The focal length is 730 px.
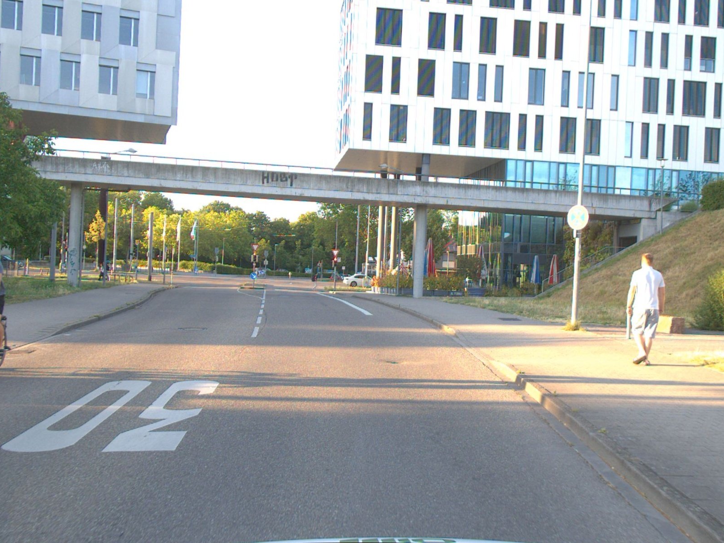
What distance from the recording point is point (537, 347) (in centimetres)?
1501

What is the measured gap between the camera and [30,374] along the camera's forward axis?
10259 millimetres

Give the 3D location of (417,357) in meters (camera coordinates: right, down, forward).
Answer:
(1.00, 1.49, 13.27)

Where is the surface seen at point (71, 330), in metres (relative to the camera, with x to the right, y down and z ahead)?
(-7.08, 1.36, 17.77)

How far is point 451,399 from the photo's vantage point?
29.0ft

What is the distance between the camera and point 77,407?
310 inches

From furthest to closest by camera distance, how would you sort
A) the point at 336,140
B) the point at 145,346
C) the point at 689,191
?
the point at 336,140 > the point at 689,191 > the point at 145,346

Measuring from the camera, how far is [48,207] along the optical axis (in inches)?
1285

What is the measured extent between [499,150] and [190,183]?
25433 millimetres

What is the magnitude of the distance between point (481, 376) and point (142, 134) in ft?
183

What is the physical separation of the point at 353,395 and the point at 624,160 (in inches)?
2111

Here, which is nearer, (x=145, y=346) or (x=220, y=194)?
(x=145, y=346)

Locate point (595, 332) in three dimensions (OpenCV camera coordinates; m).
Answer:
(5.72, 1.43, 17.93)

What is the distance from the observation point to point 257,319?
22352 mm

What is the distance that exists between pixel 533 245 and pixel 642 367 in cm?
4675

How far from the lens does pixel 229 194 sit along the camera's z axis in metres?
44.4

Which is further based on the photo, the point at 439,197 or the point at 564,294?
the point at 439,197

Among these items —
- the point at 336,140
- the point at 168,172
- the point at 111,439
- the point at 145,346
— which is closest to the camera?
the point at 111,439

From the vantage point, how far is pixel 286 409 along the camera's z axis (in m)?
8.03

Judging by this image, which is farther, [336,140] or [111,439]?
[336,140]

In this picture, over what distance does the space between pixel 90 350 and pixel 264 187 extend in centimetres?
3005

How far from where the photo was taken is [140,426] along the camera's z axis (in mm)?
7106

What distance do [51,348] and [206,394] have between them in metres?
6.44
